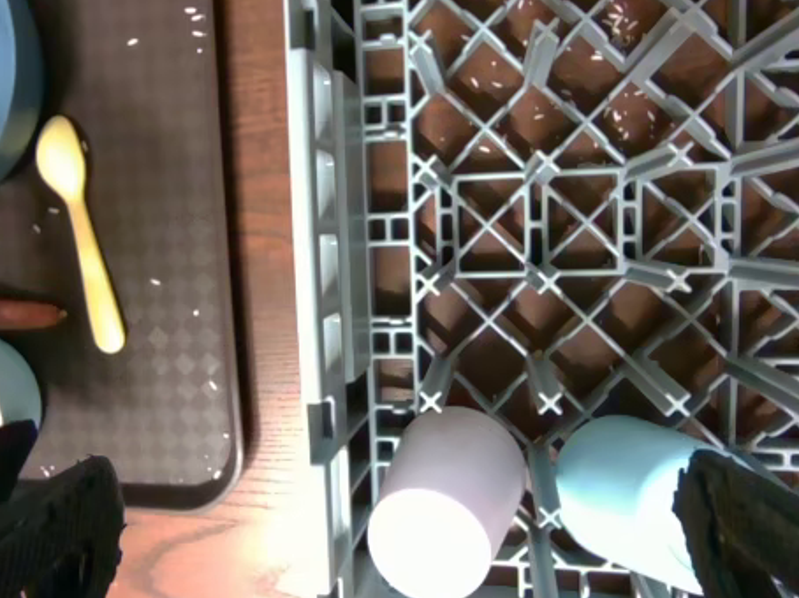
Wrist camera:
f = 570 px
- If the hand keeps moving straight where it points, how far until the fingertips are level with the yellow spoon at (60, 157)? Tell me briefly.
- 30.1 cm in the pointing direction.
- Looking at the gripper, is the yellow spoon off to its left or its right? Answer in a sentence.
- Pretty sure it's left.
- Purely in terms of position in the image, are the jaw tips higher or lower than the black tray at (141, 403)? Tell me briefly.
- In the image, the jaw tips appear lower than the black tray at (141, 403).
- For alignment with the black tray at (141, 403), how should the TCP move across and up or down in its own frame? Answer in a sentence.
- You'd move 17.1 cm to the left and 15.9 cm down.
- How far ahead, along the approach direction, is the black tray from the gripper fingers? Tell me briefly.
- Roughly 25.1 cm ahead of the tips.
